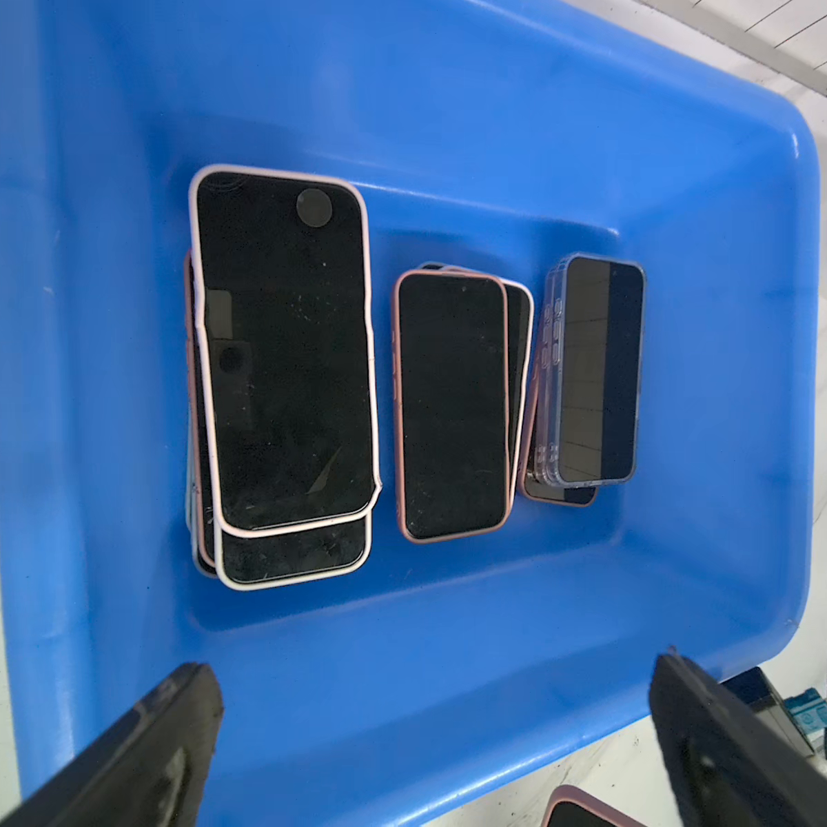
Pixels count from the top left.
[request] How far must you still advance to be level with the blue storage box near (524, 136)? No need to be exact.
[reply] 21cm ahead.
[request] Need the left-right offset of the blue storage box wrt the fingertips. No need to be exact.
[reply] It comes to 6cm right.
[request] how should the end effector move to reach the pink-cased phone near (455, 273), relative to itself
No need to be exact.
[reply] It needs 2cm right, 3cm up and 21cm forward.
